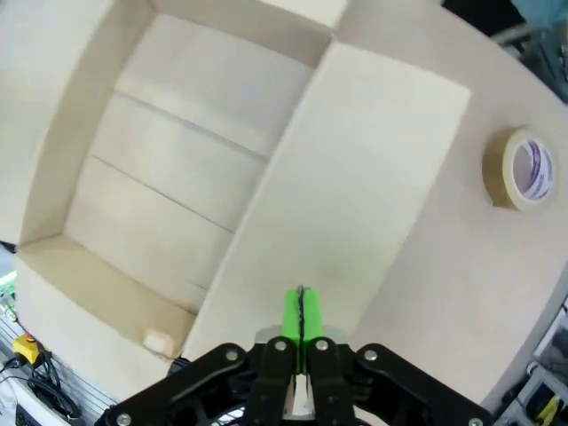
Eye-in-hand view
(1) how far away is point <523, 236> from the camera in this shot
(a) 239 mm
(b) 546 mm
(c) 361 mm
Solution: c
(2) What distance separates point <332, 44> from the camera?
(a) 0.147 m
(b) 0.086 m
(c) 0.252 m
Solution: c
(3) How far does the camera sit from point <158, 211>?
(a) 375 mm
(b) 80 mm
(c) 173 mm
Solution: a
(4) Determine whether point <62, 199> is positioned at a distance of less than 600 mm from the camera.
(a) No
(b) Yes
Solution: b
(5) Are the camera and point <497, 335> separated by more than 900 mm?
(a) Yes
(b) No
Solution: b
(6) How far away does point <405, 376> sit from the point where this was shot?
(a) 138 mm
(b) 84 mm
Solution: b
